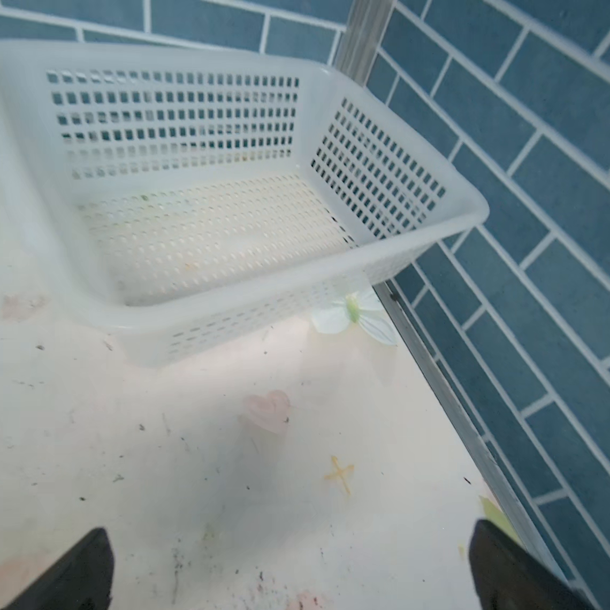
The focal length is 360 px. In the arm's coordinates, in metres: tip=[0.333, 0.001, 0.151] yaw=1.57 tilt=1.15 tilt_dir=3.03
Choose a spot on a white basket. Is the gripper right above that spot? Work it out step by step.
White basket: at (175, 105)
Where the gripper would land: (221, 593)
Gap right in the image ≈ -0.086 m
Gap up in the image ≈ 0.356 m
Image right, in the arm's axes = (cos(yaw), sin(yaw)) = (cos(1.57), sin(1.57)) = (0.001, 1.000)
Image up, in the arm's axes = (-sin(yaw), cos(yaw)) = (-1.000, 0.001)
Move = gap right × image right + gap up × image up = -0.086 × (0.001, 1.000) + 0.356 × (-1.000, 0.001) = (-0.356, -0.086) m
New position = tip + move = (0.333, 0.001) + (-0.356, -0.086) = (-0.023, -0.085) m
Length of the move = √((-0.356)² + (-0.086)²) = 0.366 m
Lined up (within 0.02 m)? 0.366 ≥ 0.02, so no
